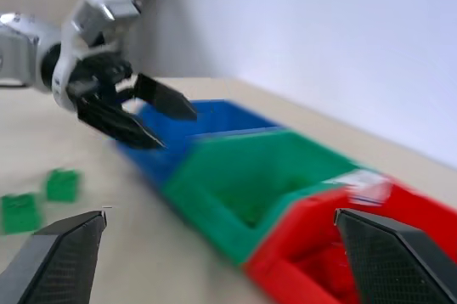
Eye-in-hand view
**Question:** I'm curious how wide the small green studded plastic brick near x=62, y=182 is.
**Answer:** Maybe 3.1cm.

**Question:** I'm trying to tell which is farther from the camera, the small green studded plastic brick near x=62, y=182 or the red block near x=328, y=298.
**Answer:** That would be the small green studded plastic brick.

